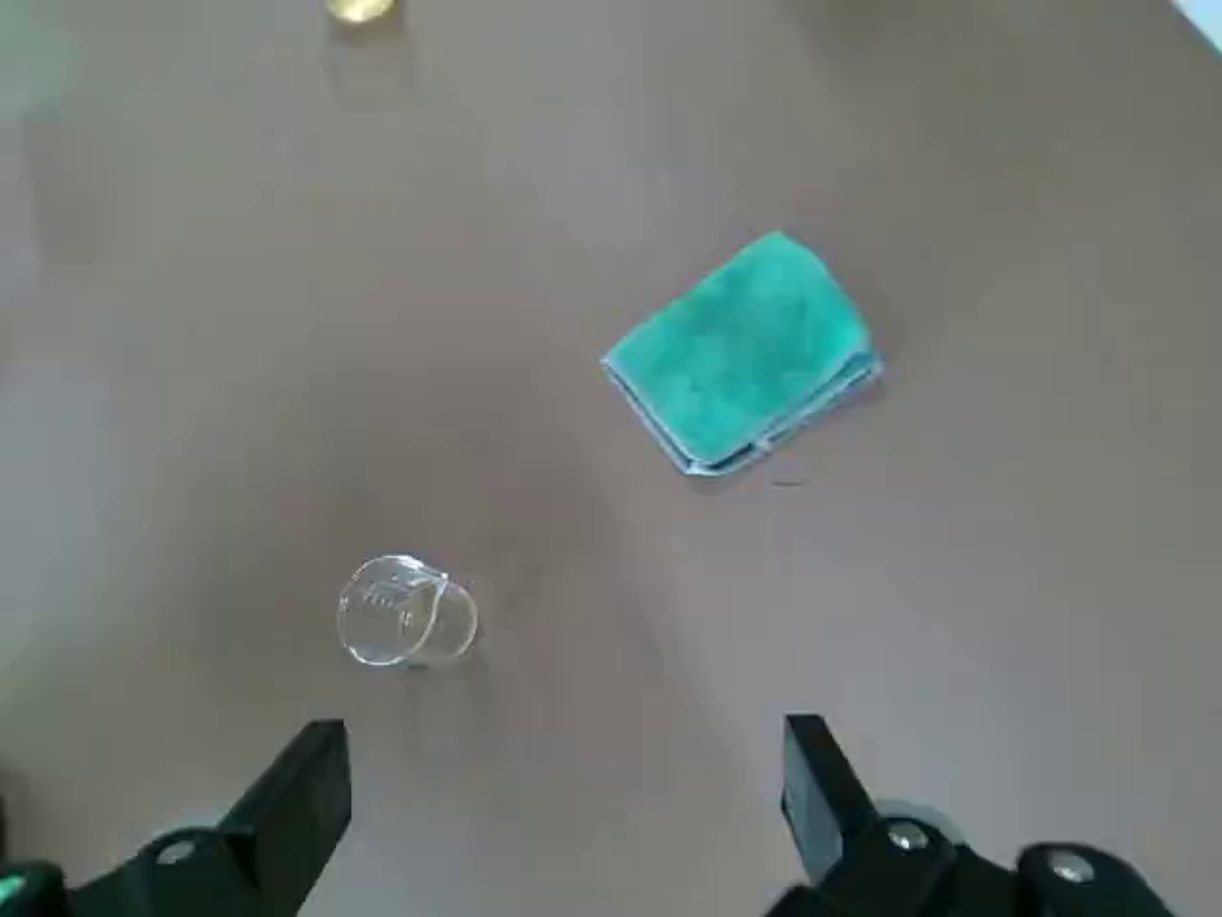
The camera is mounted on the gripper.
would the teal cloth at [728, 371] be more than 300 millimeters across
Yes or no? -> No
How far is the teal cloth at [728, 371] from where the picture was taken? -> Approximately 46.8 centimeters.
